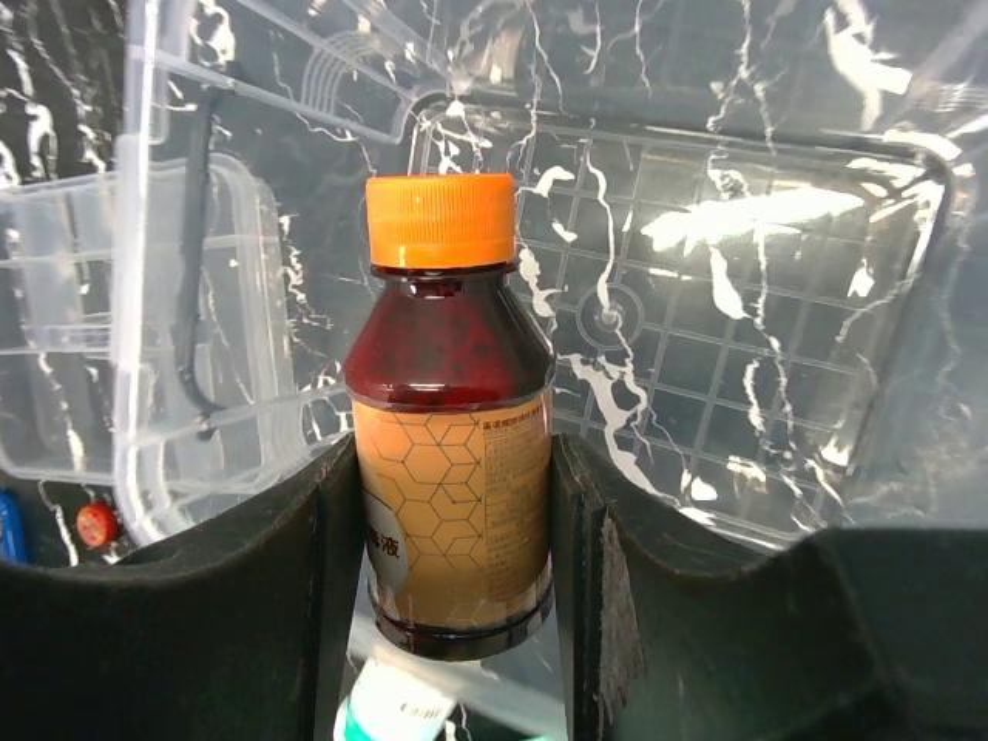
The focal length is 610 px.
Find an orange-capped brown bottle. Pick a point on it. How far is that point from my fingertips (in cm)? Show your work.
Where the fingertips would meet: at (461, 444), depth: about 14.9 cm
Orange-capped brown bottle: at (448, 371), depth: about 11.1 cm
Ahead = object depth - fingertip depth = 11.1 - 14.9 = -3.8 cm
Right of the fingertips: about 0.0 cm
Down from the fingertips: about -1.8 cm
Total distance = sqrt(ahead^2 + right^2 + down^2) = sqrt((-3.8)^2 + 0.0^2 + (-1.8)^2) = 4.2 cm
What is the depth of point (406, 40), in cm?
24.7
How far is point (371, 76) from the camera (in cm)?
25.4
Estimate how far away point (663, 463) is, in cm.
23.7
